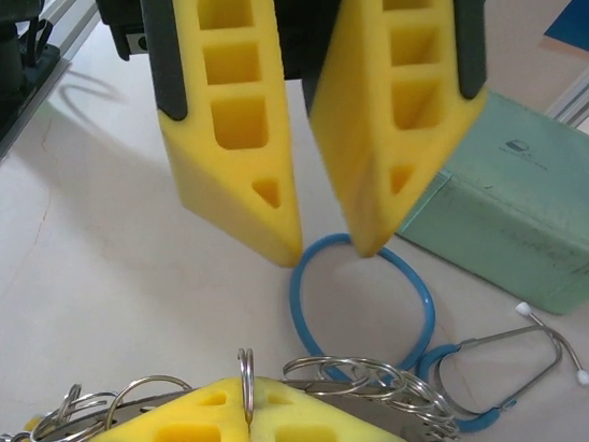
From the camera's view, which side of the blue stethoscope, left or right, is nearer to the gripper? Left
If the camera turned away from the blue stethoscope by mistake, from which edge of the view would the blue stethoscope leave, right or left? Right
